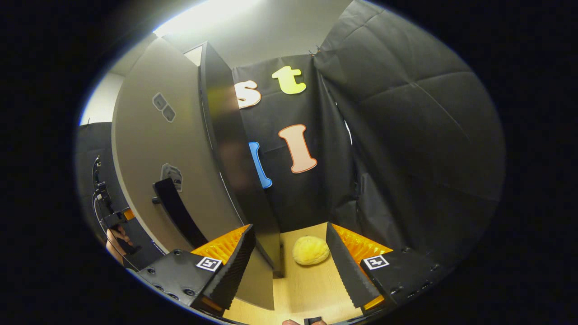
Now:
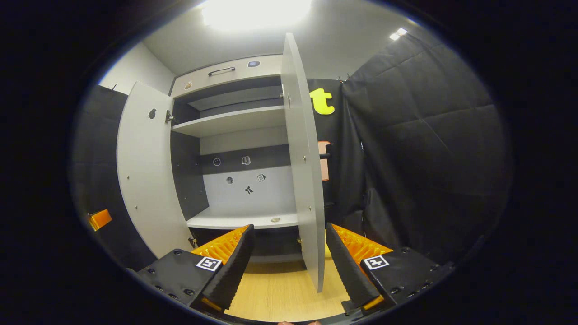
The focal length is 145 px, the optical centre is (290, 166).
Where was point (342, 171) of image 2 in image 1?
[327, 156]
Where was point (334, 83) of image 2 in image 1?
[304, 58]
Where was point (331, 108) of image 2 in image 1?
[302, 85]
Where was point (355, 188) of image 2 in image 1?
[344, 175]
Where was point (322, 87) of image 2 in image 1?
[288, 64]
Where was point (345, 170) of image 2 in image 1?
[329, 155]
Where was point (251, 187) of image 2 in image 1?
hidden
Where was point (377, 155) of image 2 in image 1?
[364, 134]
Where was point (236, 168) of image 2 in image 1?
hidden
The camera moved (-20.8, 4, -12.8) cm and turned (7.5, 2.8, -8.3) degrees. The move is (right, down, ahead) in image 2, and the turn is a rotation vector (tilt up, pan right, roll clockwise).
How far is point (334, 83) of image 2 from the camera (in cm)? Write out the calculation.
Match in image 1: (304, 58)
Lens distortion: too large to triangulate
Estimated depth ≈ 104.6 cm
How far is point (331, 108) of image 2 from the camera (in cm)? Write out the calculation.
Match in image 1: (302, 85)
Lens distortion: too large to triangulate
Estimated depth ≈ 102.8 cm
